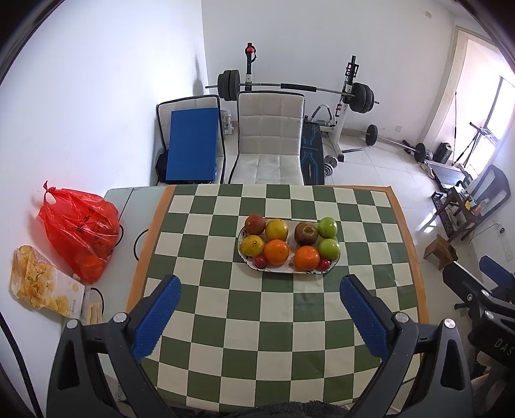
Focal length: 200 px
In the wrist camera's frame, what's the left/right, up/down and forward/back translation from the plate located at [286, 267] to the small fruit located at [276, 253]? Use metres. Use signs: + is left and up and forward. (0.029, 0.042, -0.022)
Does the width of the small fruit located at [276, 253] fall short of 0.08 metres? Yes
